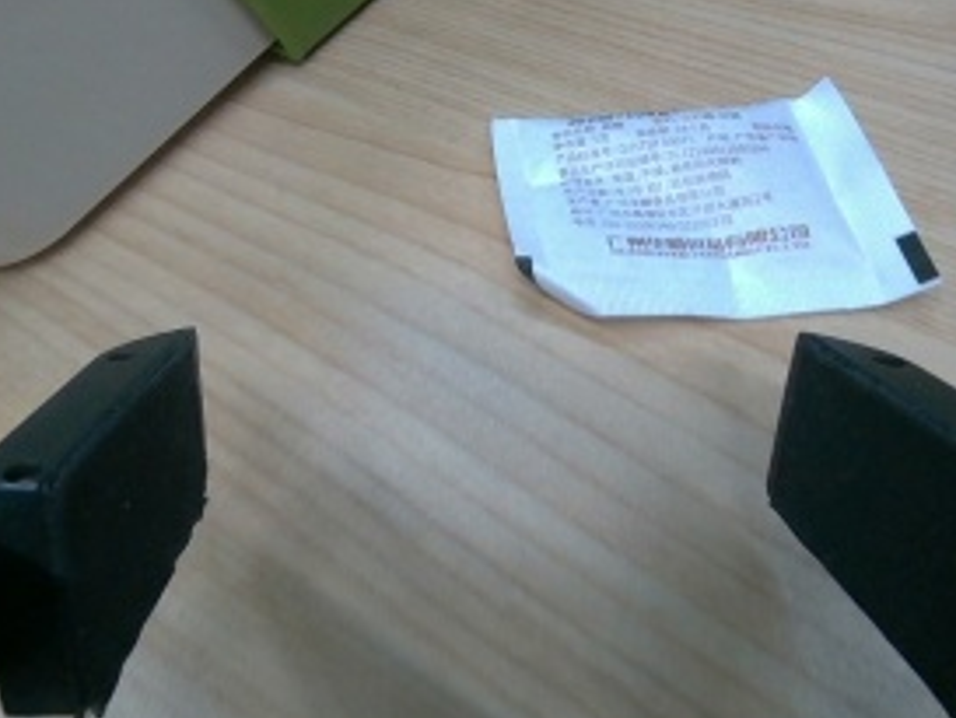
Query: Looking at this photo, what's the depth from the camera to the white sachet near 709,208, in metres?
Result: I'd estimate 0.139 metres.
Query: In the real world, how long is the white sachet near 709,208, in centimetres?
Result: 7.1 centimetres.
